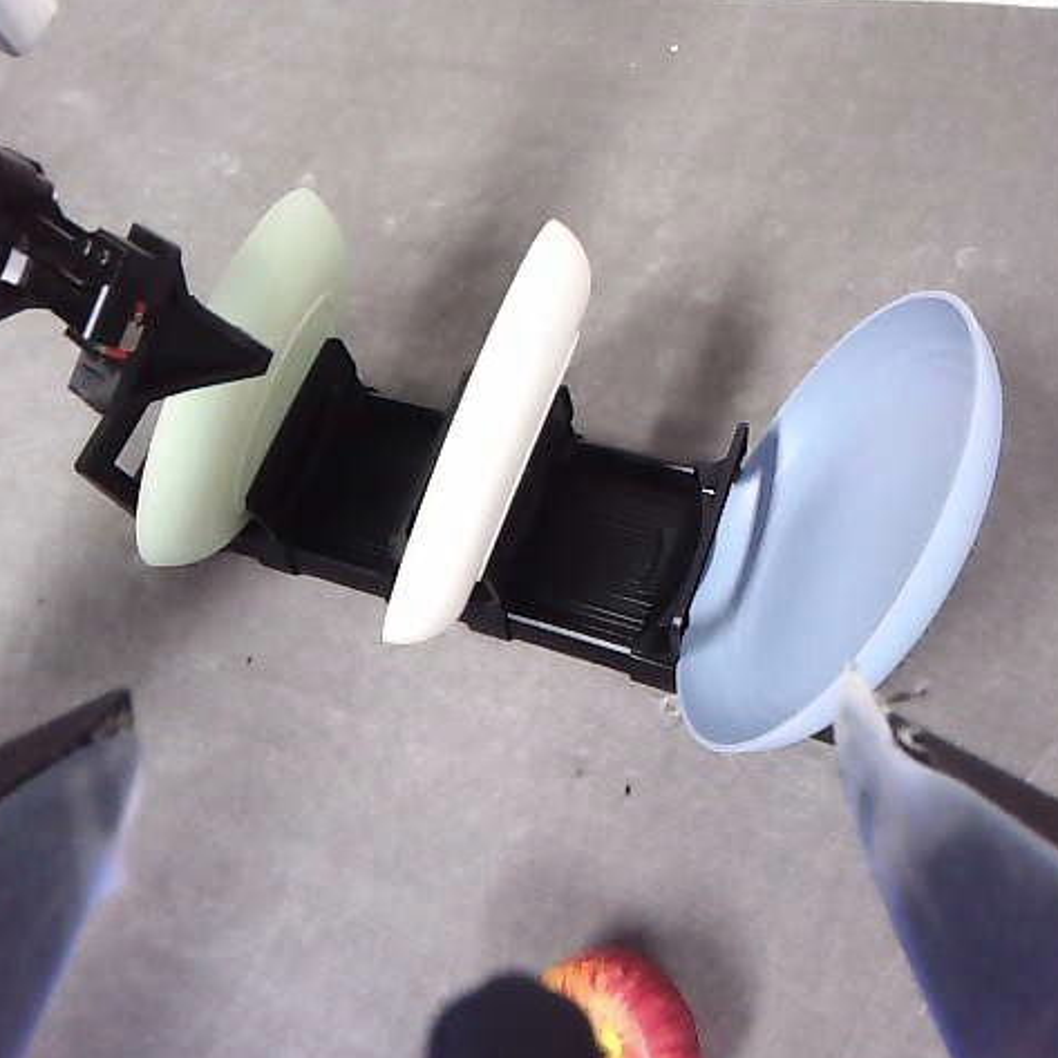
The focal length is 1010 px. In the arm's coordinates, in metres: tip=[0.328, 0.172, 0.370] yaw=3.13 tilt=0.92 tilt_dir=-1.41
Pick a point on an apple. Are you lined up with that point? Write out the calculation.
Apple: pixel (643, 1021)
Where the gripper would land if lowered straight down: (652, 979)
Offset right in the image ~ -0.005 m
Offset up in the image ~ -0.015 m
Image right, in the arm's axes = (cos(yaw), sin(yaw)) = (cos(3.13), sin(3.13)) = (-1.000, 0.012)
Image up, in the arm's axes = (-sin(yaw), cos(yaw)) = (-0.012, -1.000)
Move = offset right * image right + offset up * image up = -0.005 * (-1.000, 0.012) + (-0.015) * (-0.012, -1.000) = (0.005, 0.015) m
Target = tip + move = (0.328, 0.172) + (0.005, 0.015) = (0.333, 0.187) m
Distance to move = sqrt(0.005**2 + 0.015**2) = 0.016 m
Lined up (within 0.02 m)? 0.016 < 0.02, so yes
